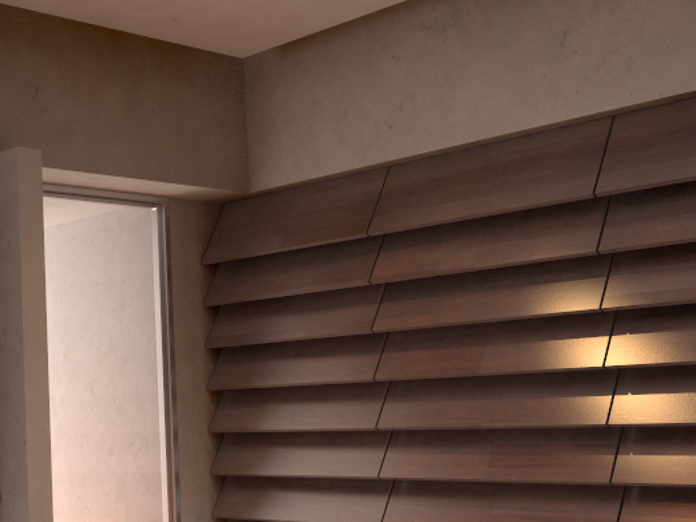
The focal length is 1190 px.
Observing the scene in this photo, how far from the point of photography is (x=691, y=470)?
3.78 metres

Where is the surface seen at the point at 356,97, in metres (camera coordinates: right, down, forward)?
(0.03, -0.66, 4.87)

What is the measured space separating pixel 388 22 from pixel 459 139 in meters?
0.61

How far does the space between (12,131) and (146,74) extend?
28.7 inches

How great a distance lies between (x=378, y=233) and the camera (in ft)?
15.3

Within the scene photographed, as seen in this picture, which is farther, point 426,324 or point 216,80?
point 216,80

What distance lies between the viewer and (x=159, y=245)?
5.20 m

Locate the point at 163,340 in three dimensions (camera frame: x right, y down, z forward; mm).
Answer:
(-807, 348, 5156)

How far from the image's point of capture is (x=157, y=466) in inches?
199

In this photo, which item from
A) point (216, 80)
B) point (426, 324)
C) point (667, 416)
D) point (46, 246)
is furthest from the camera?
point (216, 80)

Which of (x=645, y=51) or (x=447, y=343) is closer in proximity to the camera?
(x=645, y=51)

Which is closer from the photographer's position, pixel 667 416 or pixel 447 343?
pixel 667 416

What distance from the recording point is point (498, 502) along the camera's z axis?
4279 millimetres

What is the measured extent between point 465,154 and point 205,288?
4.66 ft

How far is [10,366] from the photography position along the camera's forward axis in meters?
4.05

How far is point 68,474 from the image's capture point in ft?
15.4

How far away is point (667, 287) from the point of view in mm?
3880

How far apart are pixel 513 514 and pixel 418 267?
98cm

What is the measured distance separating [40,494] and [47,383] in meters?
0.39

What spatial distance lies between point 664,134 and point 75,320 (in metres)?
2.38

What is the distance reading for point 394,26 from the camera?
476 centimetres

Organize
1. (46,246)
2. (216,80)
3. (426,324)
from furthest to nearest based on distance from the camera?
(216,80) → (46,246) → (426,324)

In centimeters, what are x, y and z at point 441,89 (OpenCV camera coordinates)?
(34, -64, 459)
